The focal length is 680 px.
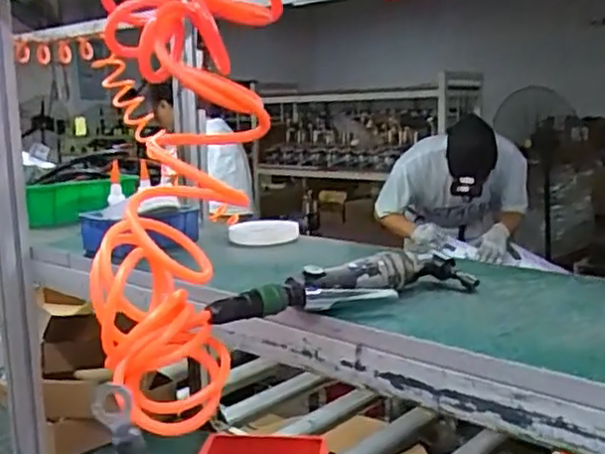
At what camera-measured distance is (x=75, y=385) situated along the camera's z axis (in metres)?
1.114

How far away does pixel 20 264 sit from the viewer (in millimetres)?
968

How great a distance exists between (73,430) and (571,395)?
0.878 m

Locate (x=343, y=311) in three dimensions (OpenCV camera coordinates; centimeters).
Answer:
(3.8, 7.8, 63.5)

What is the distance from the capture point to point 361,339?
0.597 meters

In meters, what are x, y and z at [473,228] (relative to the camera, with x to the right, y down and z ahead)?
(0.623, 0.007, 2.502)

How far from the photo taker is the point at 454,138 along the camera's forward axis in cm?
211.9

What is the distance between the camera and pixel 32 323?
997mm

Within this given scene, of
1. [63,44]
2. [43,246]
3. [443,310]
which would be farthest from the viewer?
[63,44]

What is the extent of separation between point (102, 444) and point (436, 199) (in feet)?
5.288

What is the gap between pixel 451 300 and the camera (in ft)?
2.246

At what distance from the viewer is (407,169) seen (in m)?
2.381

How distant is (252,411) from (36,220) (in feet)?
1.944

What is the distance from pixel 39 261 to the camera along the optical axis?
3.053 ft

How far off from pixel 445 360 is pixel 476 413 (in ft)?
0.152

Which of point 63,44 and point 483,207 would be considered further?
point 483,207

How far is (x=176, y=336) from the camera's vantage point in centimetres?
58.3

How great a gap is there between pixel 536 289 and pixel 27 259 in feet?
2.200

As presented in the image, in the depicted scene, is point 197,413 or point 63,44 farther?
point 63,44

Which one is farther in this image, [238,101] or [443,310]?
[443,310]

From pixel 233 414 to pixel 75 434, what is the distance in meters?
0.359

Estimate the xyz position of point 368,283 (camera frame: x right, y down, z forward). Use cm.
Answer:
(6.3, 5.4, 65.9)

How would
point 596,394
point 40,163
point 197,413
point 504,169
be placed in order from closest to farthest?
point 596,394
point 197,413
point 40,163
point 504,169
